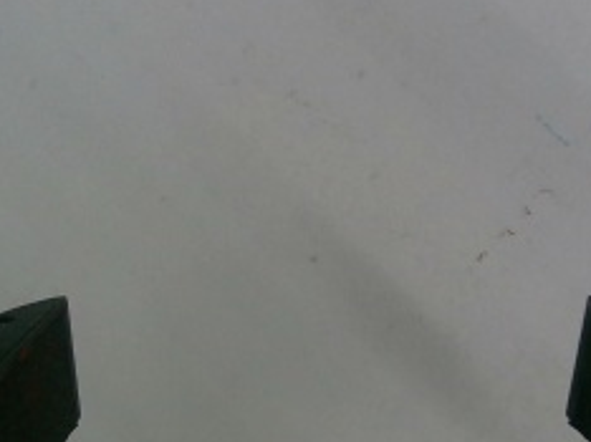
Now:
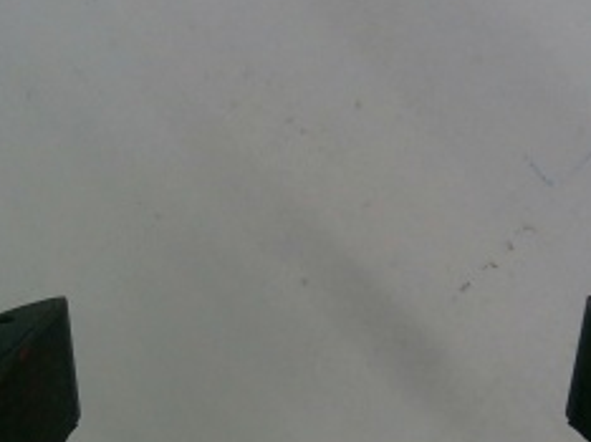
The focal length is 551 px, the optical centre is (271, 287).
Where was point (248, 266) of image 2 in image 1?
[255, 245]
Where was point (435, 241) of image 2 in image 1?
[447, 209]
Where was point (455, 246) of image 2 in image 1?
[469, 213]
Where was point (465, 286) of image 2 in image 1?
[481, 255]
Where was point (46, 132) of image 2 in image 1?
[49, 120]
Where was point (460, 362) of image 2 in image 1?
[480, 335]
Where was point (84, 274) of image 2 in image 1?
[91, 260]
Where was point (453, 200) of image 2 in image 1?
[464, 166]
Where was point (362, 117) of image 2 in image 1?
[365, 85]
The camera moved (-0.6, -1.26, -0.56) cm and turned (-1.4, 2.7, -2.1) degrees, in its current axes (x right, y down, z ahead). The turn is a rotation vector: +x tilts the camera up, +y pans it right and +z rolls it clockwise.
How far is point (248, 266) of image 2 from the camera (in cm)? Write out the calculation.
Same point in image 1: (255, 245)
Lens distortion: small
Corrected for the turn = (255, 245) rotated by (1.4, -2.7, 2.1) degrees = (231, 230)
Parallax in y = 230 - 266 = -36 px
Pixels from centre = 230 - 287 = -57 px
Depth = (focal length * move down - pixels from centre * move ahead) / parallax = (551 * (-1.26) - (-57) * (-0.56)) / (-36) = (-694.26 - 31.92) / (-36) = -726.18 / (-36) = 20.2 cm
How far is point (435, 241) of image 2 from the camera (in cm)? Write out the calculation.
Same point in image 1: (447, 209)
Lens distortion: small
Corrected for the turn = (447, 209) rotated by (1.4, -2.7, 2.1) degrees = (422, 202)
Parallax in y = 202 - 241 = -39 px
Pixels from centre = 202 - 287 = -85 px
Depth = (focal length * move down - pixels from centre * move ahead) / parallax = (551 * (-1.26) - (-85) * (-0.56)) / (-39) = (-694.26 - 47.6) / (-39) = -741.86 / (-39) = 19.0 cm
